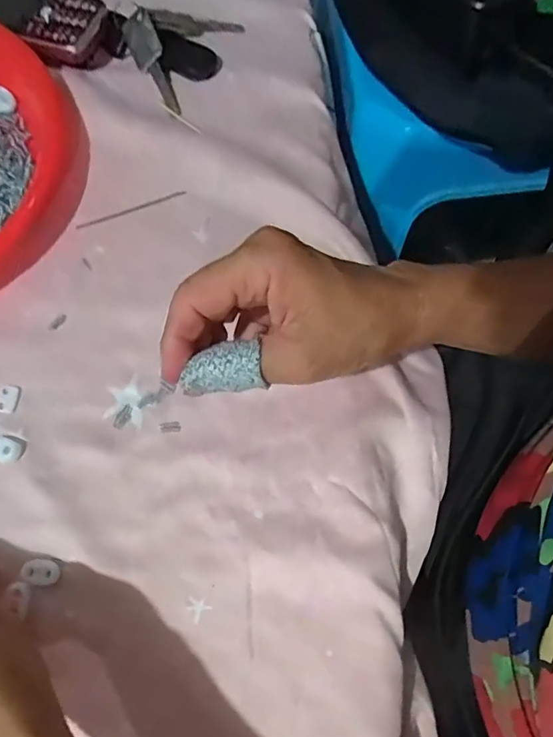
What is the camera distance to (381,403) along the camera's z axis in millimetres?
315

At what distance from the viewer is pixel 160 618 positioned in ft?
0.856

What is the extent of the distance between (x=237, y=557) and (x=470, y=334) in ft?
0.615

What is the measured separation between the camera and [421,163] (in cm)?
46.9

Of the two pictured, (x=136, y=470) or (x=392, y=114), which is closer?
(x=136, y=470)

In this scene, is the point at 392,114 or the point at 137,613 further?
the point at 392,114

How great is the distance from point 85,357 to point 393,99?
1.018 feet

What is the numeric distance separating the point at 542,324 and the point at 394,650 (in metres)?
0.211

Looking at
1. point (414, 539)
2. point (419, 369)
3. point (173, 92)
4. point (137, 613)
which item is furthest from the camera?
point (173, 92)

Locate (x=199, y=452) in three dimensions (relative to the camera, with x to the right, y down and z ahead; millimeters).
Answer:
(-49, 57, 305)

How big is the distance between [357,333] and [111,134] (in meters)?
0.267

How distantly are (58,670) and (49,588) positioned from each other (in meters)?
0.047

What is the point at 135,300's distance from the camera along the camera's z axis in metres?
0.357

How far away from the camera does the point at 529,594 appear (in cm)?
22.0

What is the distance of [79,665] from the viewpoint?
251mm

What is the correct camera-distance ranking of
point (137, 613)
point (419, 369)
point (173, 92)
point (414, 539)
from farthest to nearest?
point (173, 92) → point (419, 369) → point (414, 539) → point (137, 613)

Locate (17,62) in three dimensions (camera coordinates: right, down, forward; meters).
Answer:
(-0.187, -0.209, 0.419)

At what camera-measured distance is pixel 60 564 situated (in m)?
0.276

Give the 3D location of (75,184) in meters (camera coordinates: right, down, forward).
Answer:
(-0.142, -0.121, 0.390)

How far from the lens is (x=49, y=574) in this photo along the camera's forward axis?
26.9 centimetres

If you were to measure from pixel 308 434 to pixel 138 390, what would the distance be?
0.376ft

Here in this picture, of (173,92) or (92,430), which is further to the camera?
(173,92)

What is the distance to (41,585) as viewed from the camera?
0.267 m
